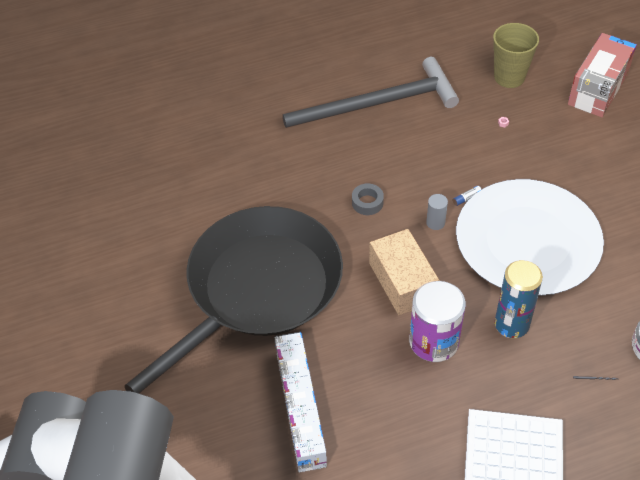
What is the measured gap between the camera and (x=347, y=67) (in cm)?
185.7

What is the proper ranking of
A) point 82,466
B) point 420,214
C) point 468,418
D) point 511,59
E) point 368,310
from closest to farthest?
1. point 82,466
2. point 468,418
3. point 368,310
4. point 420,214
5. point 511,59

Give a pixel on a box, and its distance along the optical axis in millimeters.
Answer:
(601, 74), 1728 millimeters

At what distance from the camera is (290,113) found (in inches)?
69.02

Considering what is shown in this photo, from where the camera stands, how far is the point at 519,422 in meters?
1.392

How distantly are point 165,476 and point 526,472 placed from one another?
0.572m

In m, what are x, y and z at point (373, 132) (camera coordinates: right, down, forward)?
(0.094, -0.189, 1.755)

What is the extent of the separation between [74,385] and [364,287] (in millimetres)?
460

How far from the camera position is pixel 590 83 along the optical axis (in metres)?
1.722

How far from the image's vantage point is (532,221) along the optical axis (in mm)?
1622

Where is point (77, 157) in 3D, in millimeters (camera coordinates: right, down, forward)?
(-422, -143, 1737)

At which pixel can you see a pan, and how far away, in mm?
[255, 278], 1567 mm

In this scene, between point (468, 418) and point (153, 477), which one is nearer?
point (153, 477)

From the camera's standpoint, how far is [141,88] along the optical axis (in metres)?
1.837

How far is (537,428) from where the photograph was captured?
1385 millimetres

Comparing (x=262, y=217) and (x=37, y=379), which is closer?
(x=37, y=379)

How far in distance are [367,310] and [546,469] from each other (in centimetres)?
35.8

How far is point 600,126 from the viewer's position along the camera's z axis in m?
1.751

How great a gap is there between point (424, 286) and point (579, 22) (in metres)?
0.775
